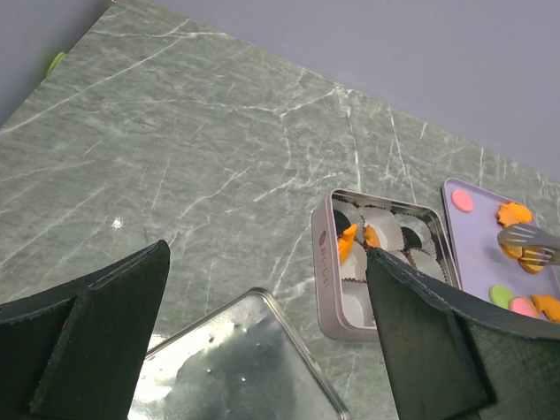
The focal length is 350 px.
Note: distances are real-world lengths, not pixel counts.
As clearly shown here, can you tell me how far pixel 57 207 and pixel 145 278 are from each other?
31.8 centimetres

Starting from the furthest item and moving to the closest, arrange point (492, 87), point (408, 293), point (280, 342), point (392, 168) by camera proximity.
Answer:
point (492, 87) > point (392, 168) > point (280, 342) > point (408, 293)

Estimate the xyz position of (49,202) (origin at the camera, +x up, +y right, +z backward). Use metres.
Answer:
(0.008, -0.252, -0.374)

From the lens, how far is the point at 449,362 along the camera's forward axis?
7.6 centimetres

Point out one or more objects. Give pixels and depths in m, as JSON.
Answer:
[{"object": "orange cookie", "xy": [512, 216], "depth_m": 0.629}]

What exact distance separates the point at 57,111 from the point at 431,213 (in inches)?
20.80

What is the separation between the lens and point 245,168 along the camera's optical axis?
0.494m

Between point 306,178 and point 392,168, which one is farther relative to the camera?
point 392,168

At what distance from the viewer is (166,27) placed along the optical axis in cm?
58.6

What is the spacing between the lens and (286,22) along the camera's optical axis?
0.611m

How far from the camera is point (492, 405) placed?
0.213 ft

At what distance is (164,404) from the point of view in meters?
0.319

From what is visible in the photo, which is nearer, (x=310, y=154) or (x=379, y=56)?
(x=310, y=154)

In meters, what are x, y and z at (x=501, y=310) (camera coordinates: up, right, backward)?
(-0.024, 0.053, -0.082)

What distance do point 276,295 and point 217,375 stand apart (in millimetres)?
110

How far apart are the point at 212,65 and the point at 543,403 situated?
61.2cm

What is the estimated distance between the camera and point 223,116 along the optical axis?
1.738ft

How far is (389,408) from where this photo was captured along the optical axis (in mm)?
392
